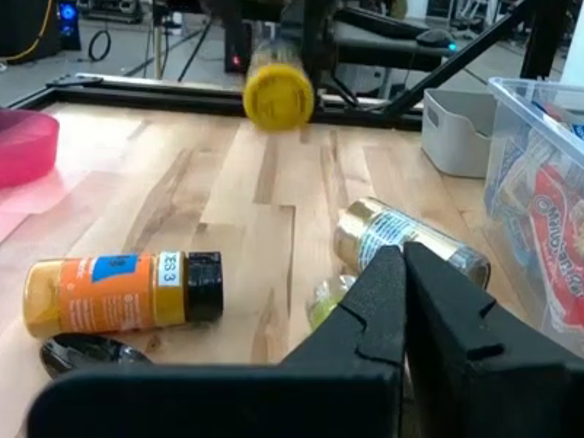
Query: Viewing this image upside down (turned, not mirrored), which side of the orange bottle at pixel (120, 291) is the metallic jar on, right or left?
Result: left
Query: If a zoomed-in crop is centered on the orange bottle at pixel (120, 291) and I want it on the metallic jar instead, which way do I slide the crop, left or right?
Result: right
